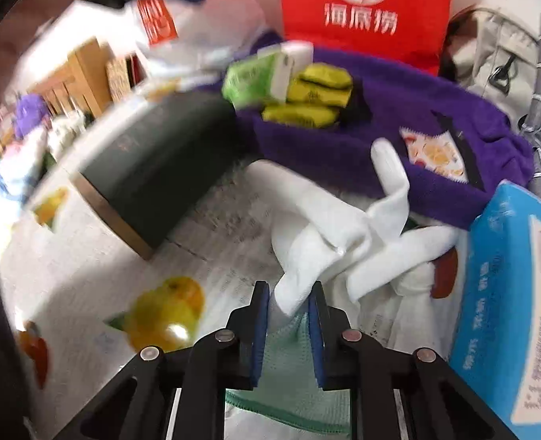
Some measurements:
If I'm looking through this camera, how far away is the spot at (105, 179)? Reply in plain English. The depth of the spot at (105, 179) is 12.9 centimetres.
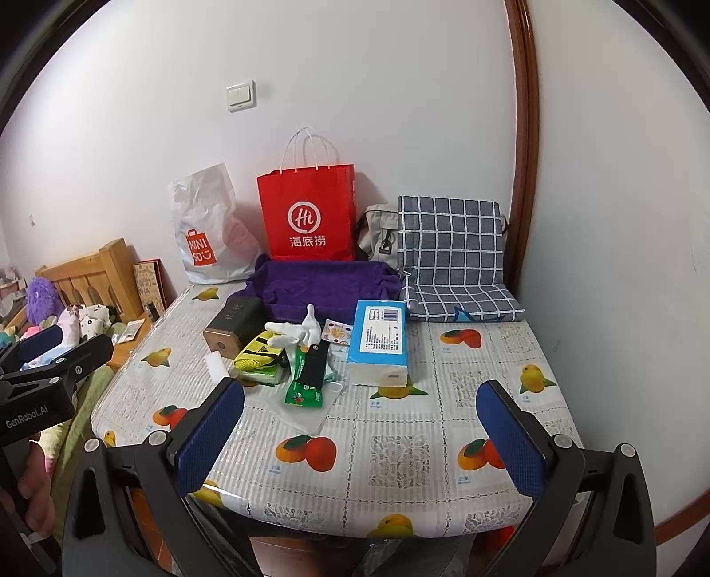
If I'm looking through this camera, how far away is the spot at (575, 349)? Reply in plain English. The depth of the spot at (575, 349) is 48.1 centimetres.
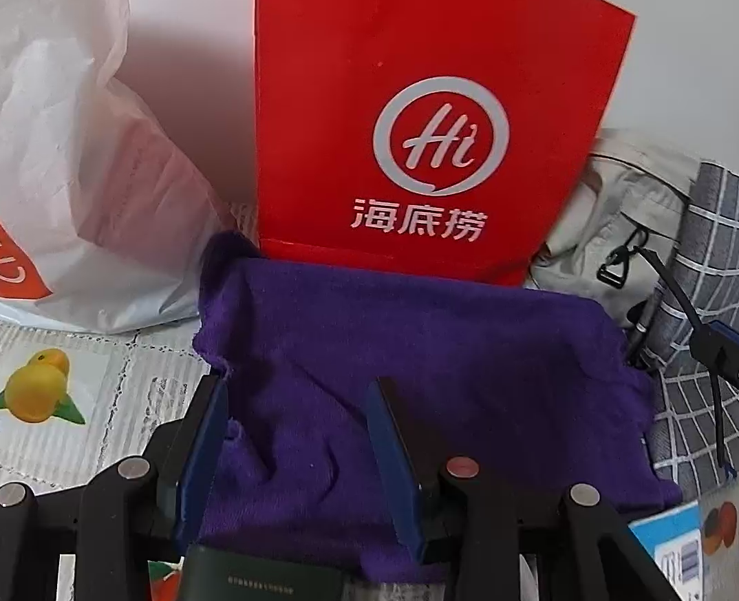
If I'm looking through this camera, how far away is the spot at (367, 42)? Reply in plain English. The depth of the spot at (367, 42) is 19.3 centimetres.
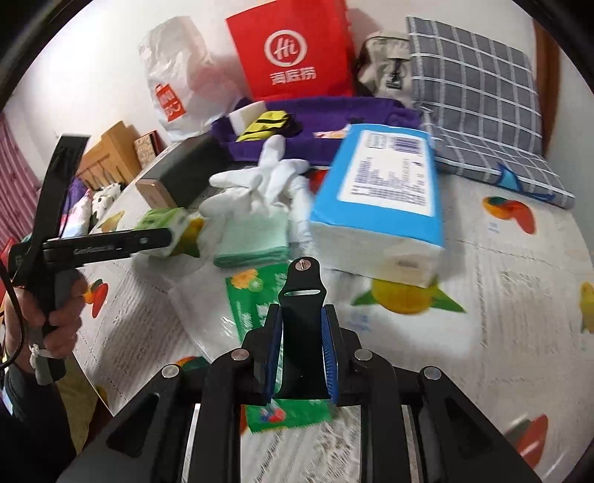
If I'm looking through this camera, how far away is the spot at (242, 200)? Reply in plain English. The depth of the spot at (242, 200) is 23.4 centimetres.
